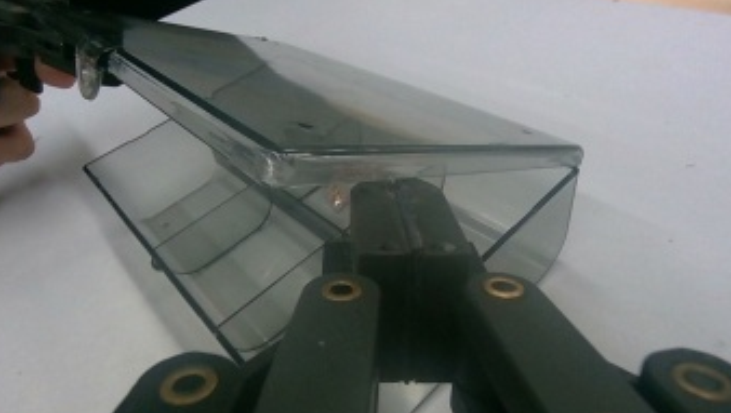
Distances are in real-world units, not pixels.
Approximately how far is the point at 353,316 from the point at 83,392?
0.562 feet

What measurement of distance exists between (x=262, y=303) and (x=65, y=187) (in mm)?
187

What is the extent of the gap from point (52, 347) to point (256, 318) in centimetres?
9.4

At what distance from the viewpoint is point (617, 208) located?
20.2cm

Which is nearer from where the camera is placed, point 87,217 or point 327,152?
point 327,152

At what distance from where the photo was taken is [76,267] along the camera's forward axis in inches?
9.36

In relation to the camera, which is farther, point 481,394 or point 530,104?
point 530,104

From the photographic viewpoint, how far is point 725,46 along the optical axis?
0.276 meters

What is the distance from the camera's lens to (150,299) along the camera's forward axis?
212mm

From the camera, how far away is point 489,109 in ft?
0.896

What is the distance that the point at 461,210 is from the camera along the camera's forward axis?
0.214 m

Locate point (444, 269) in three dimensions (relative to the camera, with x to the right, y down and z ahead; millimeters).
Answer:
(13, 10, 78)

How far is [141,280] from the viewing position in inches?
8.74

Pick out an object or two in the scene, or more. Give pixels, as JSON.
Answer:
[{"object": "raised lid", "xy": [312, 100]}]

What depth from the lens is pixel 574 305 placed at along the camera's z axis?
17.1 centimetres

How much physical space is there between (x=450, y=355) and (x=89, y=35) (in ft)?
0.650

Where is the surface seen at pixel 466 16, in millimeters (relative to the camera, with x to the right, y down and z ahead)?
(79, -149, 374)

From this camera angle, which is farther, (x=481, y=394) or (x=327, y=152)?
(x=327, y=152)
